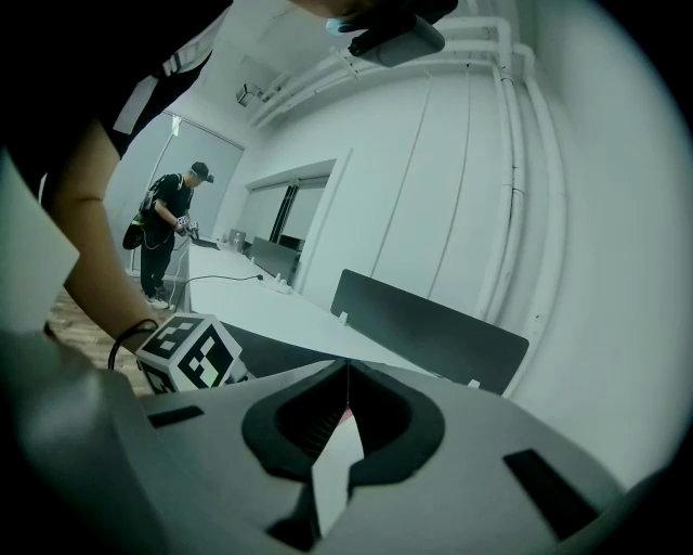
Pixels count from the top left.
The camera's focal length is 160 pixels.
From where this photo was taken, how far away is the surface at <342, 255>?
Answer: Close to 1.07m.
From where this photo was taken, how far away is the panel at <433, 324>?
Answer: Close to 0.60m.
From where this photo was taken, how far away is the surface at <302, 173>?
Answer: Close to 1.62m.
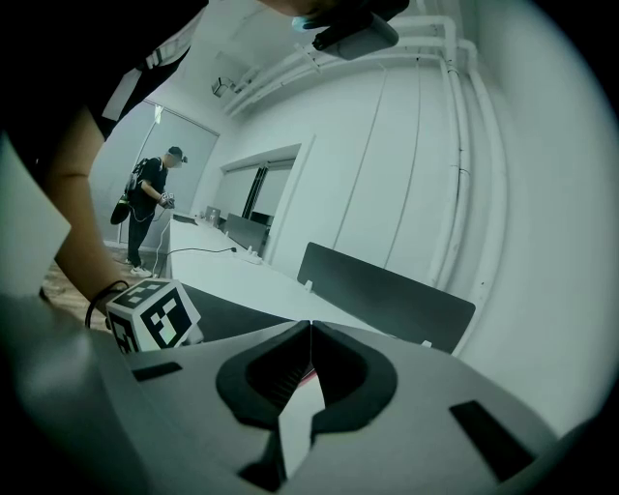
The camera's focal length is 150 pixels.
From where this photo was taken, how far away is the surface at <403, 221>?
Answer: Close to 0.74m.
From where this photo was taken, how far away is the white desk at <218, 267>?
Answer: Close to 0.72m.
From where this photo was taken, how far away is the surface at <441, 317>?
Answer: Close to 0.46m.
